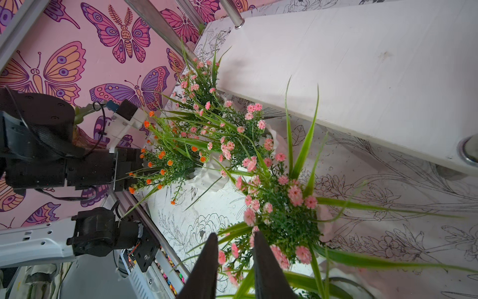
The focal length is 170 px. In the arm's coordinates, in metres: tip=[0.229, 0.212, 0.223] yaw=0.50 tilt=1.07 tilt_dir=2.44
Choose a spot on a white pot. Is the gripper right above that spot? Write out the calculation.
White pot: pixel (206, 176)
Going straight down, the gripper lands at: (273, 243)
Offset right in the image ≈ -0.162 m
Offset up in the image ≈ 0.108 m
Image right, in the arm's axes = (cos(yaw), sin(yaw)) = (cos(0.50), sin(0.50)) = (0.878, 0.479)
Image up, in the arm's axes = (-sin(yaw), cos(yaw)) = (-0.479, 0.878)
Move = offset right · image right + offset up · image up = -0.162 · (0.878, 0.479) + 0.108 · (-0.479, 0.878) = (-0.194, 0.017) m
Goal = tip + move = (0.229, 0.212) + (-0.194, 0.017) = (0.035, 0.229) m
Length of the move = √((-0.194)² + 0.017²) = 0.195 m
Lined up (within 0.02 m)? 0.195 ≥ 0.02, so no
